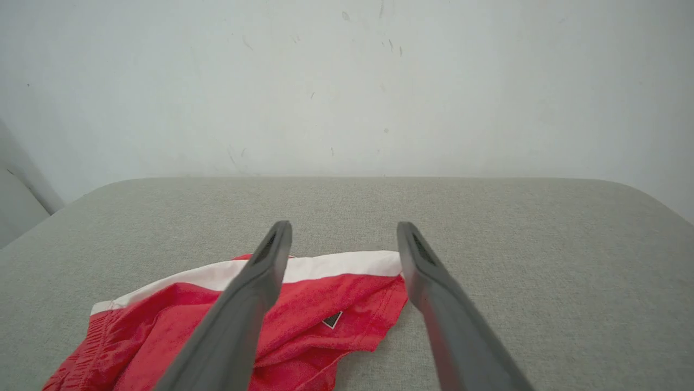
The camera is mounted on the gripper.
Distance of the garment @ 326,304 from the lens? Somewhere near 0.219 m.
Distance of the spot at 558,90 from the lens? Somewhere near 0.480 m.
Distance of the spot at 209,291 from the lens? Somewhere near 0.253 m.
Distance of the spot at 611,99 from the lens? Somewhere near 0.472 m.
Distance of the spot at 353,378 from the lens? Somewhere near 0.205 m.
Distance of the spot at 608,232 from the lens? Somewhere near 0.316 m.
